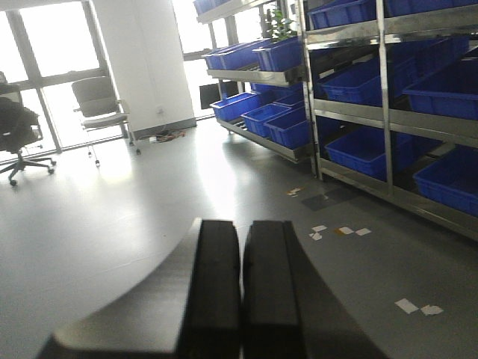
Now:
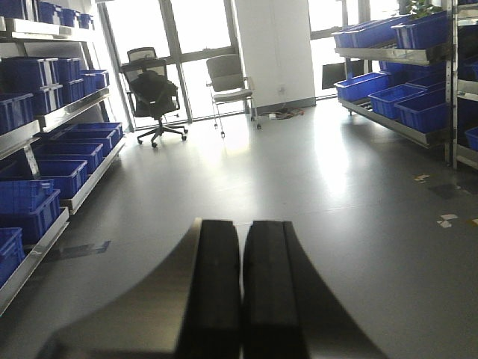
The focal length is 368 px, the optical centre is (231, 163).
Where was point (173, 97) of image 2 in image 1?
[33, 126]
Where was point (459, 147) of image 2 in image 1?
[322, 160]
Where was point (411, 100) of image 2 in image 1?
[278, 119]
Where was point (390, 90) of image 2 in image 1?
[261, 109]
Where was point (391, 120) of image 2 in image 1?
[264, 138]
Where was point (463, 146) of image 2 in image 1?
[325, 159]
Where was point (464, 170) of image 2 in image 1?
[328, 180]
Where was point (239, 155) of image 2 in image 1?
[119, 184]
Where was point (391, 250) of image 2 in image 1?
hidden
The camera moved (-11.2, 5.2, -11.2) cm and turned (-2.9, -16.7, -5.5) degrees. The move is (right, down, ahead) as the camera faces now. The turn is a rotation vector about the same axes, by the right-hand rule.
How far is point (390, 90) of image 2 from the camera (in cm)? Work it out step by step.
In image 1: (261, 109)
Lens distortion: small
Without the rotation = (261, 109) rotated by (2.9, 16.7, 5.5) degrees = (382, 94)
Shift in x = 382 - 390 = -8 px, too small to triangulate
Depth by eye ≈ 315.6 cm
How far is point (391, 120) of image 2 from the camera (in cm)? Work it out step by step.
In image 1: (264, 138)
Lens distortion: small
Without the rotation = (264, 138) rotated by (2.9, 16.7, 5.5) degrees = (382, 126)
Shift in x = 382 - 391 = -9 px, too small to triangulate
Depth by eye ≈ 288.1 cm
